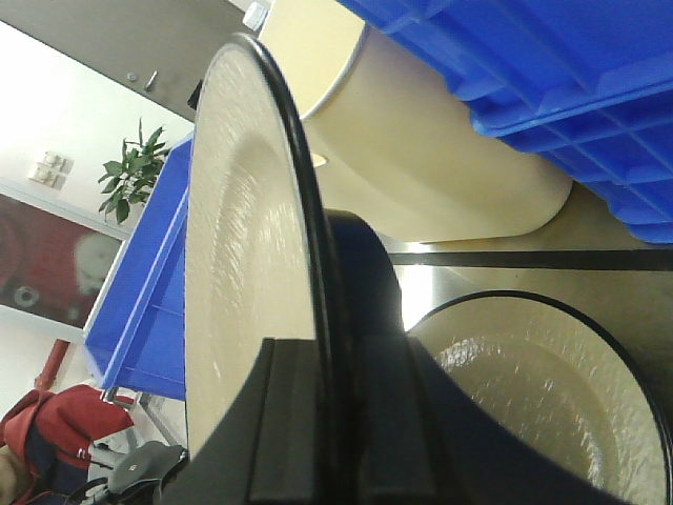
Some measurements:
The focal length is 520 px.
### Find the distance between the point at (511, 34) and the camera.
Roughly 21.3 centimetres.

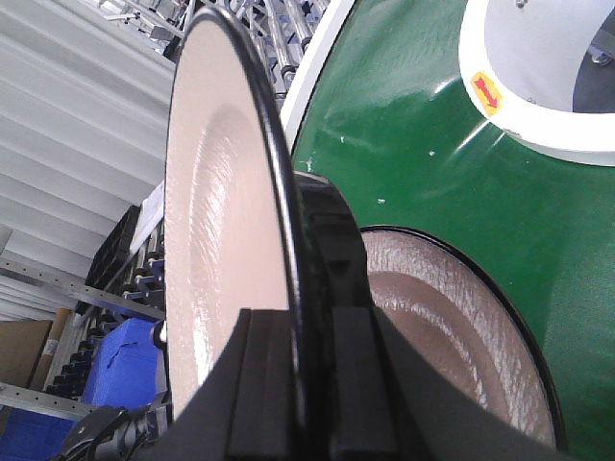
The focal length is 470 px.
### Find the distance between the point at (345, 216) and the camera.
Roughly 15.0 centimetres.

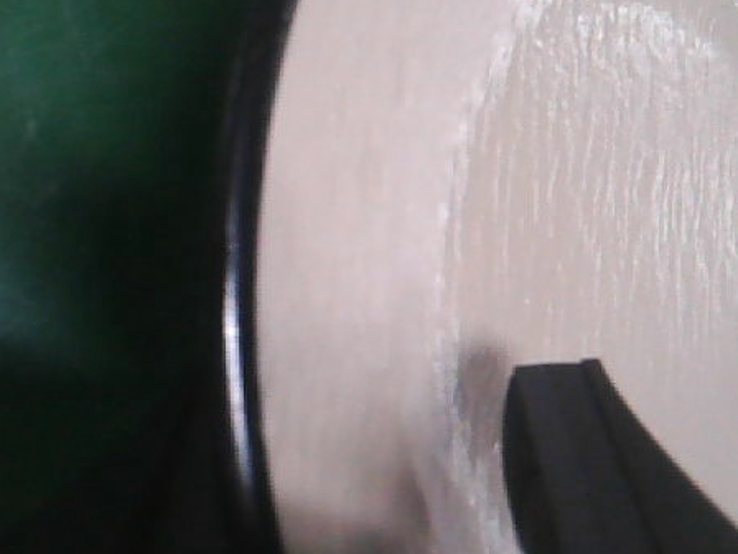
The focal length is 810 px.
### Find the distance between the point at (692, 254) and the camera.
Roughly 15.9 centimetres.

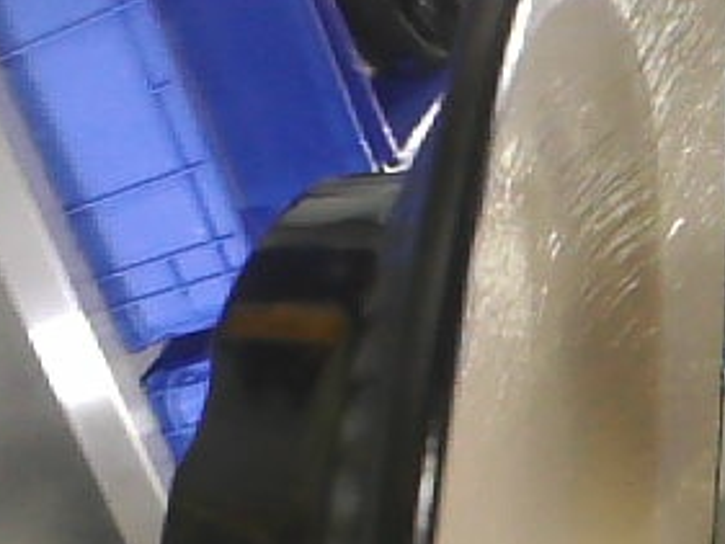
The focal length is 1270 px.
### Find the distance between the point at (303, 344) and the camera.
Roughly 14.4 centimetres.

